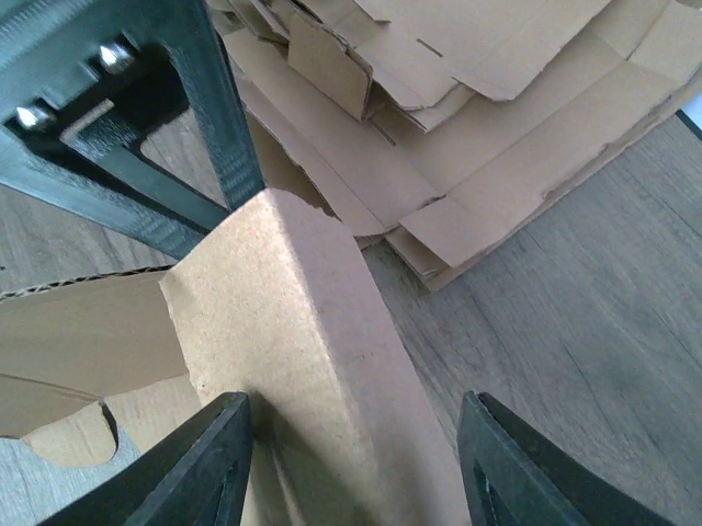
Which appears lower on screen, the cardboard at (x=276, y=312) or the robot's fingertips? the robot's fingertips
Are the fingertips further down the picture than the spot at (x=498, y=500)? no
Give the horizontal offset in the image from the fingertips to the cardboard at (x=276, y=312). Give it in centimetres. 1.6 left
